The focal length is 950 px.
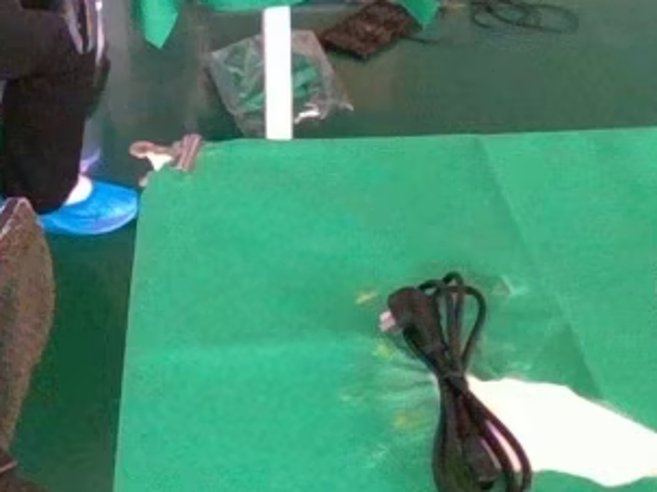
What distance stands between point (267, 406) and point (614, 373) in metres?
0.243

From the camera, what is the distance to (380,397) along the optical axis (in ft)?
2.129

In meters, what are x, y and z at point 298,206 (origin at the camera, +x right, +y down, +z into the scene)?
(-0.027, -0.035, 0.815)

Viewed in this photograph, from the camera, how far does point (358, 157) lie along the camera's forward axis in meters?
0.877

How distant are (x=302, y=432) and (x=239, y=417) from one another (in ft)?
0.140

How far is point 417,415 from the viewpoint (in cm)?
63.9

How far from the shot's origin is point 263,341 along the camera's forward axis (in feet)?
2.254

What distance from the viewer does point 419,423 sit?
633 mm

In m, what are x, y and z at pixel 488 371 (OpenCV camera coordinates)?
(0.111, 0.086, 0.673)

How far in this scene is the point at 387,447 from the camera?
0.618m

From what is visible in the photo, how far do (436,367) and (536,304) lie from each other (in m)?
0.113

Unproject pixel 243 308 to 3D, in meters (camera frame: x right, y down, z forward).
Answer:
(-0.064, 0.046, 0.714)

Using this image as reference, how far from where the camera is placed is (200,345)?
0.684 meters

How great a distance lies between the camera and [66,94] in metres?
1.566

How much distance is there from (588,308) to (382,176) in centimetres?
22.5

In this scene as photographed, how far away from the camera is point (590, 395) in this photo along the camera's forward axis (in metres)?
0.662
